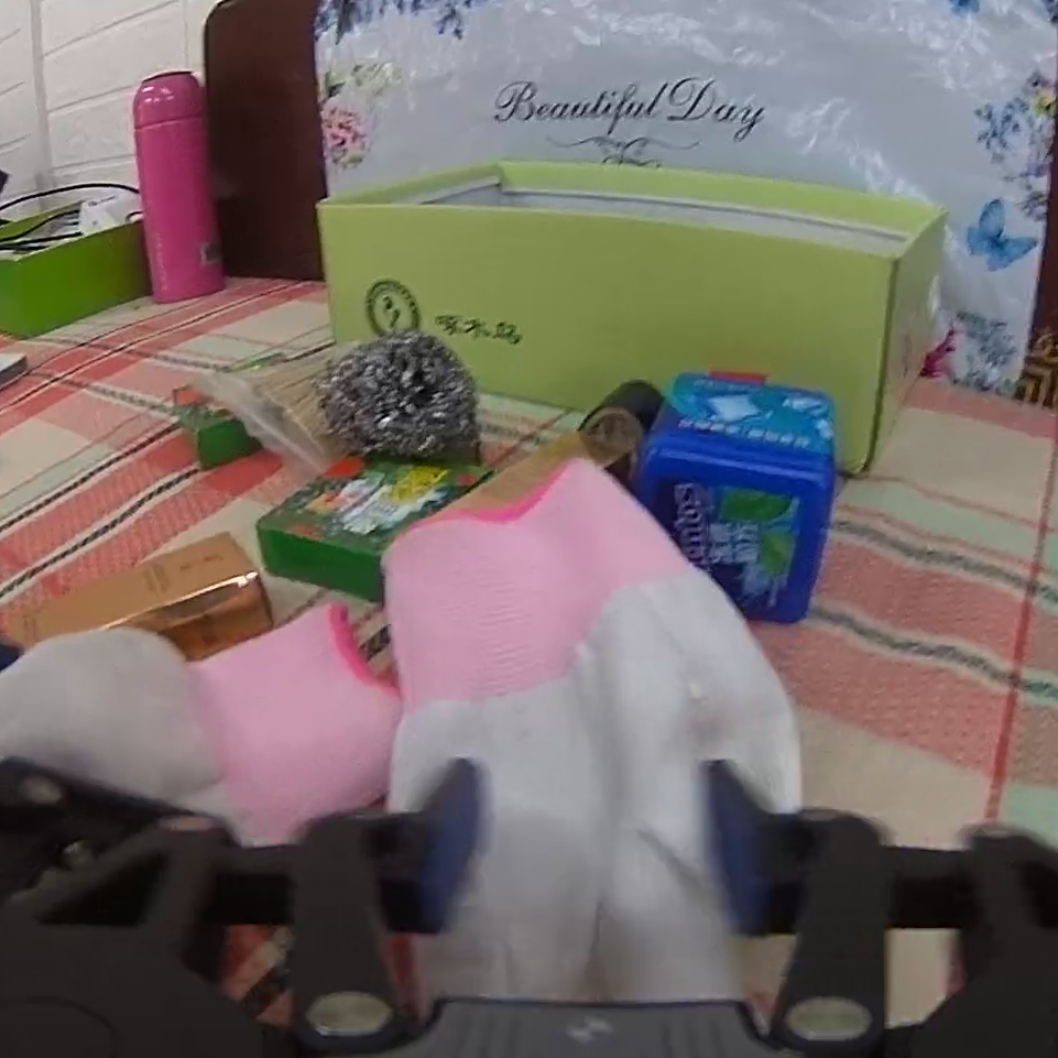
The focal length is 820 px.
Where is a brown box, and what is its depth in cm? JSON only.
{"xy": [202, 595], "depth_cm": 21.5}
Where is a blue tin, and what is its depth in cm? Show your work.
Pixel: (740, 455)
Edge pixels: (637, 480), (830, 513)
Size in the image = √((830 - 637)² + (513 - 480)²) = 196 px
True size ≈ 5.4 cm
Distance = focal length · true size / size in the image = 820 · 5.4 / 196 = 22.6 cm
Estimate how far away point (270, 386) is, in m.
0.316
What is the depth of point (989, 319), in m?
0.380
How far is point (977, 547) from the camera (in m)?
0.270
